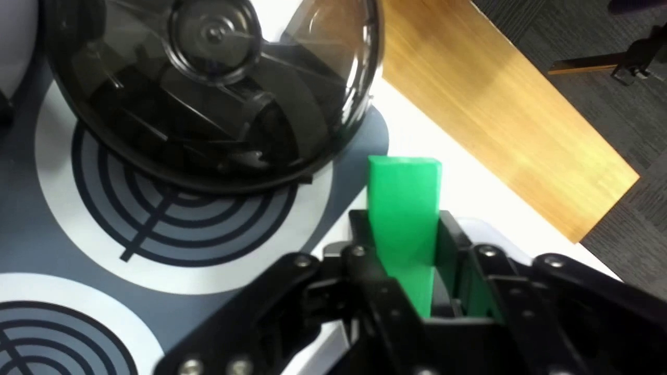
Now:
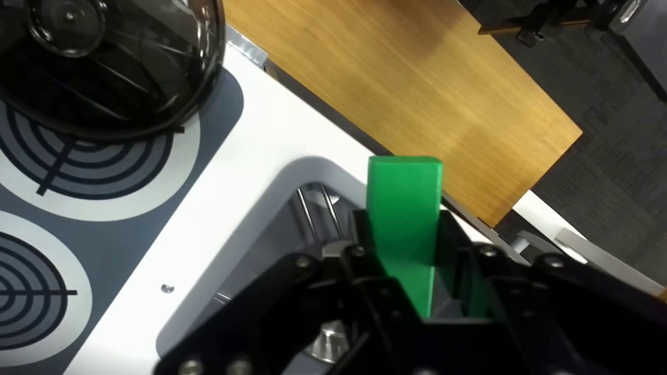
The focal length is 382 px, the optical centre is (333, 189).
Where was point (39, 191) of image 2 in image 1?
[124, 257]
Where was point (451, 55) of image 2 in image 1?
[502, 96]
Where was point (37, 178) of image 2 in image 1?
[123, 240]
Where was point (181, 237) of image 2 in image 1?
hidden
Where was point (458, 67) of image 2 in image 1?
[509, 108]
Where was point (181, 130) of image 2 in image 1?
[308, 180]
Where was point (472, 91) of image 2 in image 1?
[524, 133]
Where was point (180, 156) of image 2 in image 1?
[304, 214]
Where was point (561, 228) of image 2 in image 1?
hidden
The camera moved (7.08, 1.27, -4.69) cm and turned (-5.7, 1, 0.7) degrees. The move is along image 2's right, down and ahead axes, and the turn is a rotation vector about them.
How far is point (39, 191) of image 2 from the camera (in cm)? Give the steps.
Match in image 1: (124, 257)
Lens distortion: small
With the camera's turn undone = (124, 257) rotated by (5.7, -1, -0.7) degrees = (119, 221)
Disparity in x = 119 - 39 = 80 px
Pixels from centre = 119 - 333 = -214 px
Depth = (focal length * move right - pixels from centre * move ahead) / disparity = (382 * 7.08 - (-214) * (-4.69)) / 80 = (2704.56 - 1003.66) / 80 = 1700.9 / 80 = 21.3 cm
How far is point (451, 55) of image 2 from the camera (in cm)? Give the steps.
Match in image 1: (502, 96)
Lens distortion: small
With the camera's turn undone = (502, 96) rotated by (5.7, -1, -0.7) degrees = (498, 53)
Disparity in x = 498 - 451 = 47 px
Pixels from centre = 498 - 333 = 165 px
Depth = (focal length * move right - pixels from centre * move ahead) / disparity = (382 * 7.08 - 165 * (-4.69)) / 47 = (2704.56 - (-773.85)) / 47 = 3478.41 / 47 = 74.0 cm
